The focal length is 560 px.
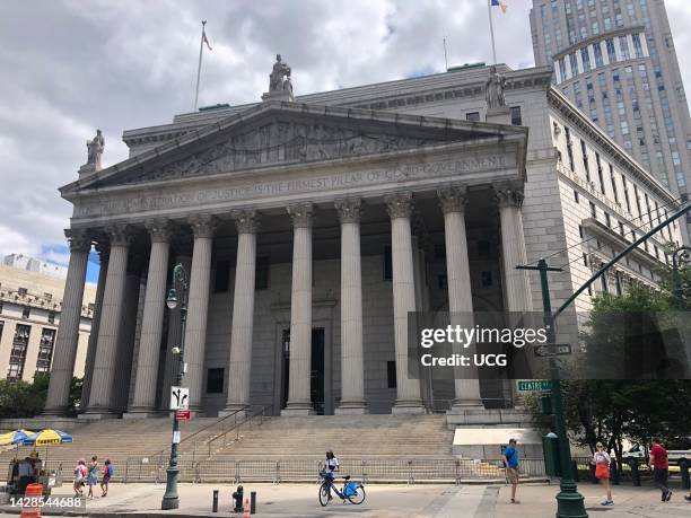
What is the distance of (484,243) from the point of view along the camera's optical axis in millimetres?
41969

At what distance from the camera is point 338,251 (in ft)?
143

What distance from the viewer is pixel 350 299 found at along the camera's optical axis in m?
32.9

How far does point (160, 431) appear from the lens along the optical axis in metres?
30.8

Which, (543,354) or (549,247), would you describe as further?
(549,247)

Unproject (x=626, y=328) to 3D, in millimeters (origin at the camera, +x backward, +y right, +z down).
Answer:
(-24859, 12429, 3101)

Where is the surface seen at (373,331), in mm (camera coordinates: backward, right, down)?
(-40906, 2016, 5267)

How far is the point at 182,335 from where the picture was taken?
757 inches

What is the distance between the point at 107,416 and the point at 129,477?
11.2 meters

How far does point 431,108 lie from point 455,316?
935 inches

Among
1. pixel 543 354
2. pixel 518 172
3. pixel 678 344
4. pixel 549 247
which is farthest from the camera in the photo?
pixel 549 247

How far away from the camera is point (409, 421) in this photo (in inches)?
1123

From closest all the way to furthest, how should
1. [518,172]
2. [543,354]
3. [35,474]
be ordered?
1. [543,354]
2. [35,474]
3. [518,172]

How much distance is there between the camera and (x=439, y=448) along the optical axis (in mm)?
24969

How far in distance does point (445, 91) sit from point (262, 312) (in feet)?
79.7

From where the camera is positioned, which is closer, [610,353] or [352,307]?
[610,353]

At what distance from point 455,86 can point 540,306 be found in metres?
21.4

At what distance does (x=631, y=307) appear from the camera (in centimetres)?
2588

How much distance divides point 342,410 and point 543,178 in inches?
958

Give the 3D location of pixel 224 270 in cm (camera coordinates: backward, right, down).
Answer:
(-4612, -998, 93)

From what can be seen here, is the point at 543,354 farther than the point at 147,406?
No

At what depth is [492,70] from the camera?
3609cm

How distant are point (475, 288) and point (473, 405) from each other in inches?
549
